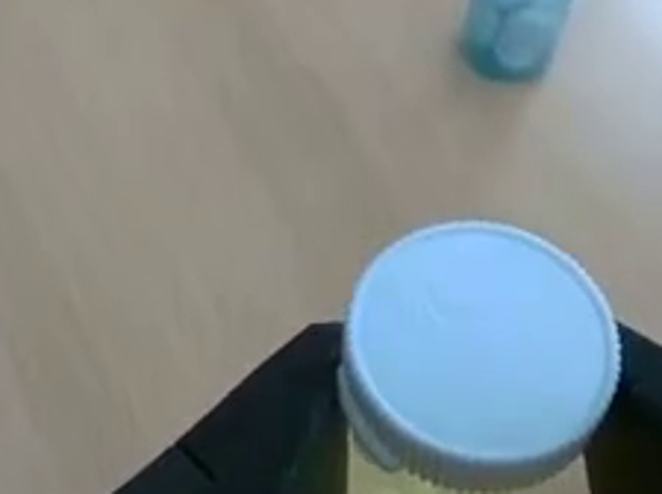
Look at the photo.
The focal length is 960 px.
What would you say the width of the white cap near (481,351) is? Tell me briefly.
Answer:
Close to 2.4 cm.
